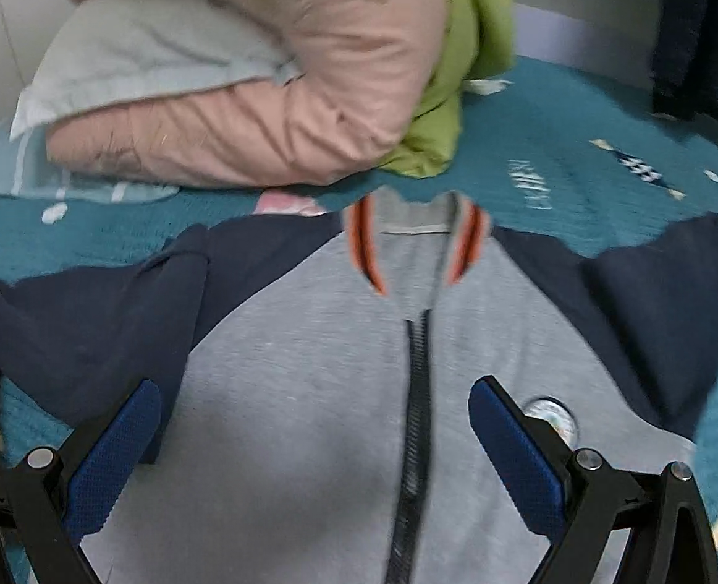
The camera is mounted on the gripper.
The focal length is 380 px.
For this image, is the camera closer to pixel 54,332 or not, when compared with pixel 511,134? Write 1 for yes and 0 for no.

1

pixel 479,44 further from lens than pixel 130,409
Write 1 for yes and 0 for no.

1

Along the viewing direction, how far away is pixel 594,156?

The z-distance from the camera to pixel 594,156 is 0.447 m.

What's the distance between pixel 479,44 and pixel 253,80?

A straight line from pixel 479,44 to pixel 253,80 would be 0.299 m long.

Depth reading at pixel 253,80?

Pixel 253,80 is at a depth of 0.304 m.

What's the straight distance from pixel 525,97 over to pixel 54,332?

The actual distance between pixel 525,97 and pixel 54,332 is close to 0.741 m.

